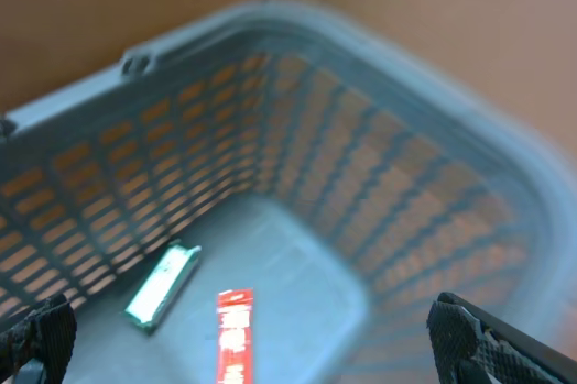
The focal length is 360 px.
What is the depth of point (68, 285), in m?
0.344
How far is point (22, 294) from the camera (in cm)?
30.6
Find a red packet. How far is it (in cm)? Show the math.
Location: (235, 305)
Endpoints: (218, 336), (250, 336)
Size in pixels = 250 − 218 = 32 px
Physical size ≈ 3.5 cm
Depth = focal length × physical size / size in pixels = 360 × 3.5 / 32 = 39.4 cm
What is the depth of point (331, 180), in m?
0.387
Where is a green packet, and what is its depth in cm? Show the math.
Location: (176, 266)
Endpoints: (136, 324), (187, 248)
Size in pixels = √((187 − 136)² + (324 − 248)²) = 92 px
Physical size ≈ 9.6 cm
Depth = focal length × physical size / size in pixels = 360 × 9.6 / 92 = 37.6 cm
